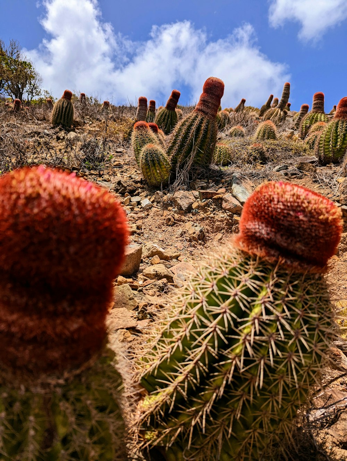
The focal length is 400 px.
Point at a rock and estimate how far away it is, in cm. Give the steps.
Location: (158, 273)
Edges: (143, 270), (172, 275)
Size in pixels = √((172 − 143)² + (275 − 270)²) = 29 px
Physical size ≈ 8.0 cm
Depth = focal length × physical size / size in pixels = 400 × 8.0 / 29 = 110.3 cm
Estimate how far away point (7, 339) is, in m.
0.585
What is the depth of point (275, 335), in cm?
64.8
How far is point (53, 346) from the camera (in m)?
0.590
